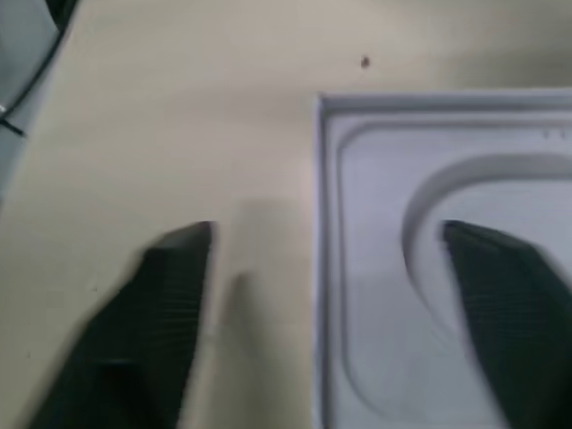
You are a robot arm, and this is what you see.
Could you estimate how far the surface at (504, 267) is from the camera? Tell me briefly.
In this image, the depth of the surface at (504, 267) is roughly 8 cm.

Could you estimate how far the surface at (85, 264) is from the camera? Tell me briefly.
In this image, the depth of the surface at (85, 264) is roughly 12 cm.

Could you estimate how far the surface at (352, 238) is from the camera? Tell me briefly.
In this image, the depth of the surface at (352, 238) is roughly 11 cm.

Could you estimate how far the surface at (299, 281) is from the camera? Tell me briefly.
In this image, the depth of the surface at (299, 281) is roughly 11 cm.

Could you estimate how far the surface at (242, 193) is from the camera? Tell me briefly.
In this image, the depth of the surface at (242, 193) is roughly 13 cm.

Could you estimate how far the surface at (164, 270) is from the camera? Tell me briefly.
In this image, the depth of the surface at (164, 270) is roughly 7 cm.

